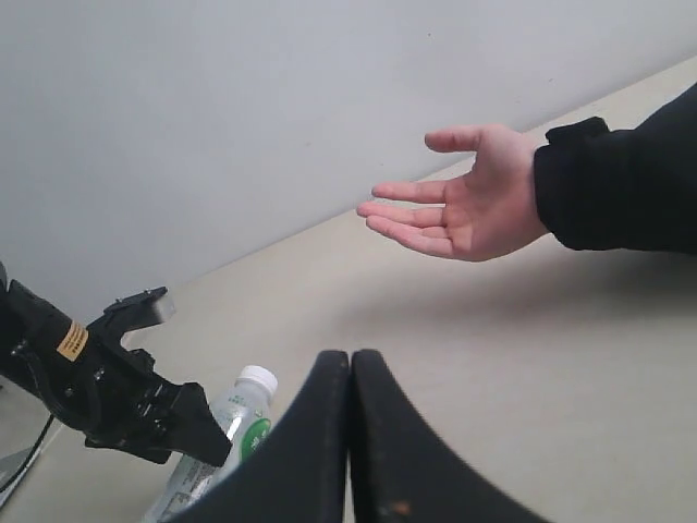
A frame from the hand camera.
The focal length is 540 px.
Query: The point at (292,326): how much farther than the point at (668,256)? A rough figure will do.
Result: 268 mm
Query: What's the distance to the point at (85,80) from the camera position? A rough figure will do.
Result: 802 mm
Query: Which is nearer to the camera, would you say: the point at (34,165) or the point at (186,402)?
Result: the point at (186,402)
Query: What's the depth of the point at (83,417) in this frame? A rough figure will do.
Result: 345 mm
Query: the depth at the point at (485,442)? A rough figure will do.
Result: 371 mm
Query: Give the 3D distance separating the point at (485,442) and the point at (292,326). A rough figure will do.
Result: 338 mm
